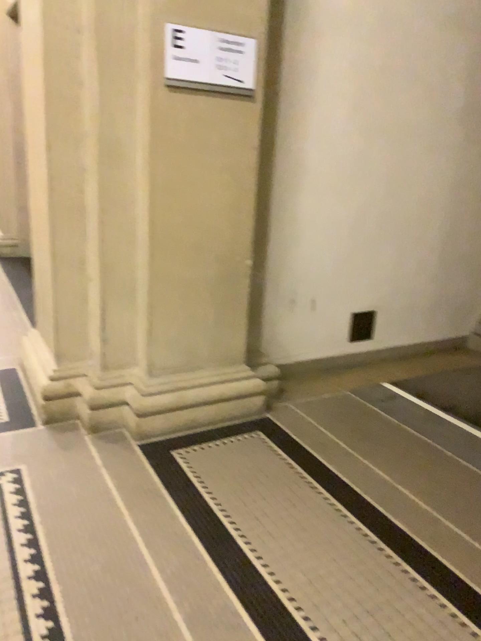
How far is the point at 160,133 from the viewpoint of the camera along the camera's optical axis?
2.31 meters

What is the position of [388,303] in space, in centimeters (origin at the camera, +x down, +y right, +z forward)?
(-7, 99, 352)

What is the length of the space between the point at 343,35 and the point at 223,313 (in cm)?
162

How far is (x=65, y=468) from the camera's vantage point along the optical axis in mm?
2262

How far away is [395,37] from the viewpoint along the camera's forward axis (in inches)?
117

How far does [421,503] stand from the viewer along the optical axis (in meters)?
2.18

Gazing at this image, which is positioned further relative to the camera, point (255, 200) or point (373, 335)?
point (373, 335)

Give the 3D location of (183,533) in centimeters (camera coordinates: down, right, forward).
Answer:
(80, -21, 192)

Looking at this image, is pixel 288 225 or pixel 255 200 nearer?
pixel 255 200

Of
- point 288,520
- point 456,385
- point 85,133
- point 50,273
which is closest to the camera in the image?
point 288,520

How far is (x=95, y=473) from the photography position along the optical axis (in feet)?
7.34

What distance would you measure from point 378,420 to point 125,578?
167cm

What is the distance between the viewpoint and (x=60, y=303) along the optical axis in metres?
2.60

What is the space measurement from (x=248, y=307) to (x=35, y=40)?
1.56 m

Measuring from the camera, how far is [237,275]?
2.59 meters

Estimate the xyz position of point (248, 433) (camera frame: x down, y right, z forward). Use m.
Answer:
(0.60, 0.04, 2.67)

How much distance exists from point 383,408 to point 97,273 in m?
1.76

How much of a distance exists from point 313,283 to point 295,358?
479mm

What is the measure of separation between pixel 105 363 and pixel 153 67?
139cm

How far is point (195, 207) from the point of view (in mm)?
2391

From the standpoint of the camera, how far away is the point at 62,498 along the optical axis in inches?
81.3

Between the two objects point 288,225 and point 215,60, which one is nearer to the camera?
point 215,60

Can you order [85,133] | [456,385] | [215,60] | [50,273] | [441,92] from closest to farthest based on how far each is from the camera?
[215,60]
[85,133]
[50,273]
[441,92]
[456,385]
